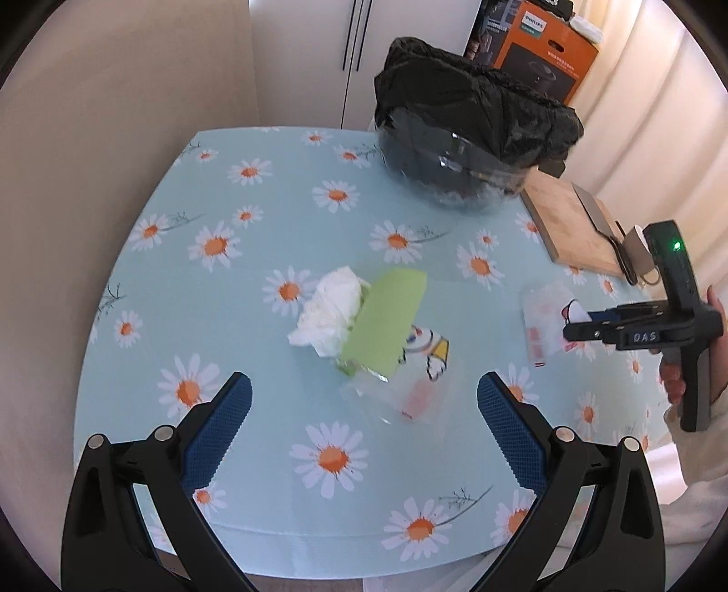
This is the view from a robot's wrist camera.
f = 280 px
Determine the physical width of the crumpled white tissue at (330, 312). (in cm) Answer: About 3.9 cm.
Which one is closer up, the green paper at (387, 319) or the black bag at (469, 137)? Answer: The green paper.
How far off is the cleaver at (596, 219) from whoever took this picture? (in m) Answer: About 0.433 m.
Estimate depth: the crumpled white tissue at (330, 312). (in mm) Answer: About 206 mm.
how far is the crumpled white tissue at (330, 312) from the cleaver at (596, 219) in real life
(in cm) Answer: About 60.2 cm.
